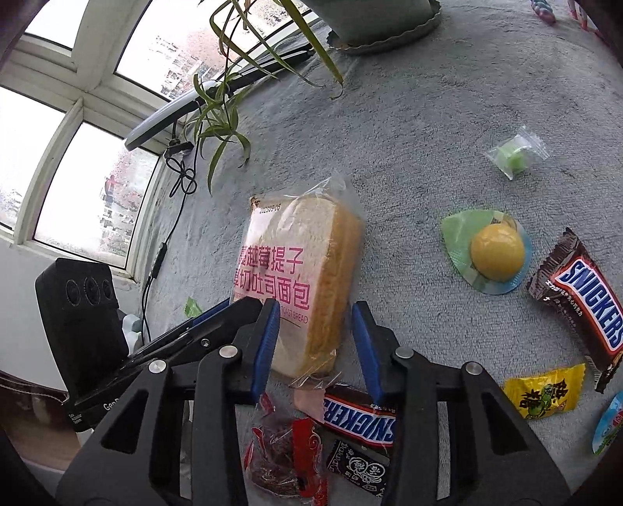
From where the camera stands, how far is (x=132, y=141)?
0.339m

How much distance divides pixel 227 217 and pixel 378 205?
0.570 feet

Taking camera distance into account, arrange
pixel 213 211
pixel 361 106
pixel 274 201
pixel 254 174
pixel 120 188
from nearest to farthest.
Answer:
pixel 274 201, pixel 361 106, pixel 254 174, pixel 213 211, pixel 120 188

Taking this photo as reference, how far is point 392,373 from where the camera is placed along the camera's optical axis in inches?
2.70

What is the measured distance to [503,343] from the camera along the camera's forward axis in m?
0.081

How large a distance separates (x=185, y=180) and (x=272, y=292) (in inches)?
14.66

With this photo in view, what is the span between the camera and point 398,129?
0.149m

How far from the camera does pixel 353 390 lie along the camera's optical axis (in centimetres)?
11.5

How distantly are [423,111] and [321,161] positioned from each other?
9.0cm

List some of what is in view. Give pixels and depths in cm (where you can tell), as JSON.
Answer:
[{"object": "yellow jelly cup", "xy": [497, 253], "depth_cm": 8.3}, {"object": "small clear-wrapped green sweet", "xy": [514, 156]}, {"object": "yellow packet", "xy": [545, 393]}]

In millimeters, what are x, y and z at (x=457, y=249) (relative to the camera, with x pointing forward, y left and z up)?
(105, -73, -2)

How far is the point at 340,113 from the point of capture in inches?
7.45

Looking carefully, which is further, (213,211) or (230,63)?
(230,63)

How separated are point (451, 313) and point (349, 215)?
74mm

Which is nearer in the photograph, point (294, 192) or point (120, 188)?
point (294, 192)

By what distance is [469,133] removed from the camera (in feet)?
0.379

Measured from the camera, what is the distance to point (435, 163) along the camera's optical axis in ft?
0.417

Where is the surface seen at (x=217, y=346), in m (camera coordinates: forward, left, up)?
(0.114, 0.052, -0.055)
